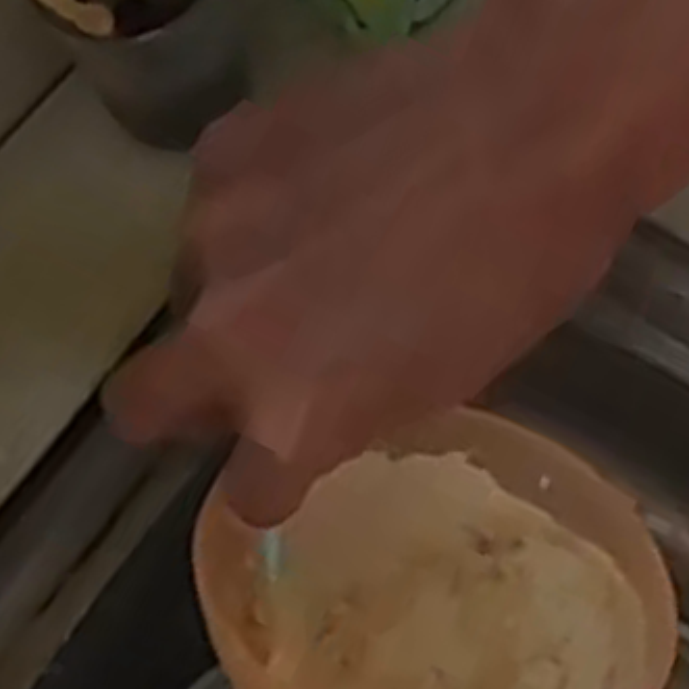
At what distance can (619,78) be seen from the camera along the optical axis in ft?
0.894

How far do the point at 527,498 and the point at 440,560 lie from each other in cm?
3.6

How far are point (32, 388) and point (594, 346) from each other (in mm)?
206

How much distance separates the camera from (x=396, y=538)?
1.510 feet

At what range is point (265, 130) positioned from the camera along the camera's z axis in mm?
296

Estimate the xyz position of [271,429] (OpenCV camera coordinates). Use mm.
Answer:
(-14, 17, 298)

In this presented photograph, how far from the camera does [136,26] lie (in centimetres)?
48.1

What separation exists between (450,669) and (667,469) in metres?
0.159

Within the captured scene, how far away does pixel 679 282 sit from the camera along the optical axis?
0.529 m

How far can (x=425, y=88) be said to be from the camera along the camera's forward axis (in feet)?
0.934

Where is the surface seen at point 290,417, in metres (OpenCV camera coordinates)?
(-0.010, 0.014, 0.297)

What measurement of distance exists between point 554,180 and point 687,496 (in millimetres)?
319

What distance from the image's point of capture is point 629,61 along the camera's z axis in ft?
0.888

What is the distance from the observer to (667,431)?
21.60 inches

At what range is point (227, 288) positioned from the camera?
295 millimetres

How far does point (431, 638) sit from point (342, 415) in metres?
0.173

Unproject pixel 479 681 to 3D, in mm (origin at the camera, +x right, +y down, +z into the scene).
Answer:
(41, 100, 441)
